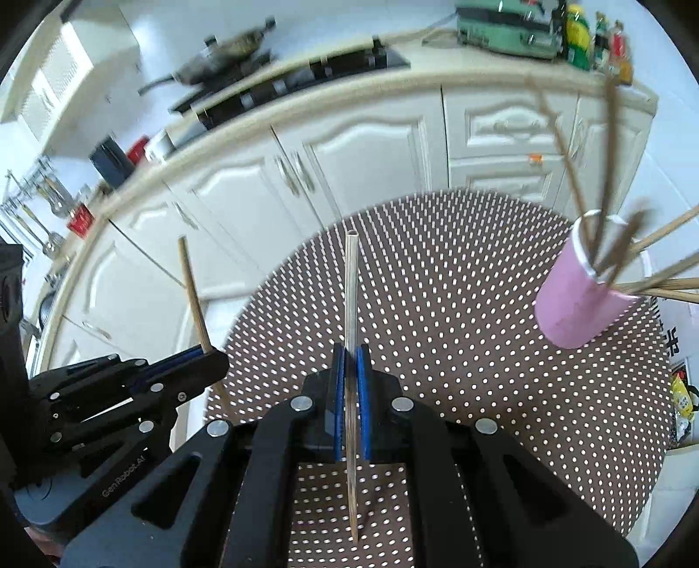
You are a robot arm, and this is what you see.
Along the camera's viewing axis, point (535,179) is 626 mm out.
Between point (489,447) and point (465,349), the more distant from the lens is point (465,349).
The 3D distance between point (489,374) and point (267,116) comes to 643 mm.
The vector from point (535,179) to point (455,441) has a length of 861 mm.
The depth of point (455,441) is 66 mm.
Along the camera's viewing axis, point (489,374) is 209 mm out.
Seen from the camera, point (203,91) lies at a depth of 548 mm.
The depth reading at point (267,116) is 512 mm.
